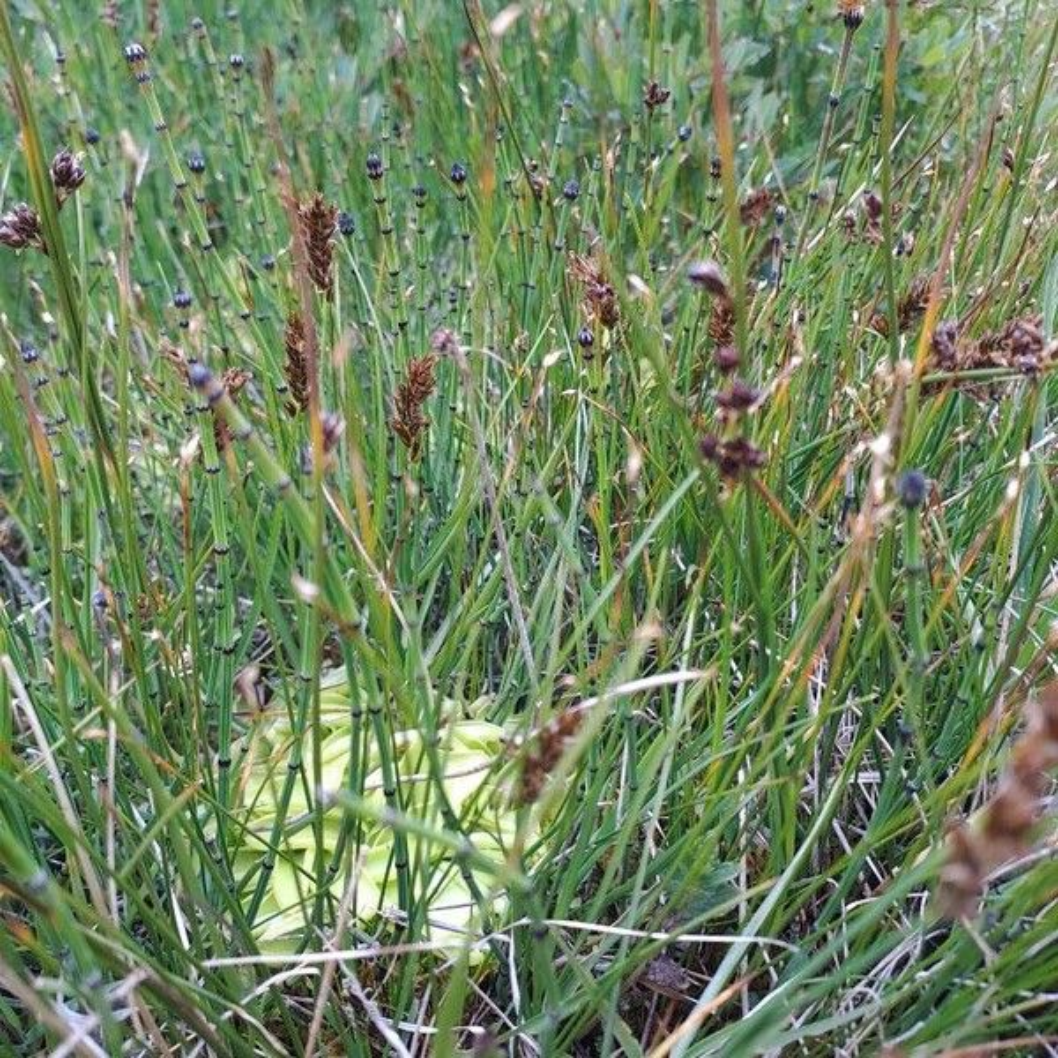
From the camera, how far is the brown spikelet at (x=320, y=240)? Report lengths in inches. The z-distance from the camera to the brown spikelet at (x=320, y=240) is 16.5 inches.
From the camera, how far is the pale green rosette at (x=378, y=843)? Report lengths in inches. The z-distance from the camera to the pale green rosette at (x=378, y=843) is 18.3 inches.
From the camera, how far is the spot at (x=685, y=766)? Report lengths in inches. The z-distance from the camera to the spot at (x=685, y=766) is 18.0 inches.
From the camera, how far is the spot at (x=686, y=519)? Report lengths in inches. The z-distance from the camera to the spot at (x=686, y=519) is 20.2 inches.
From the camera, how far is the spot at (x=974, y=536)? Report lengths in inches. The z-distance from the camera to the spot at (x=974, y=536) is 20.2 inches.
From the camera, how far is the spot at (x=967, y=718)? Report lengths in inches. The z-distance from the camera to the spot at (x=967, y=718) is 17.6 inches.
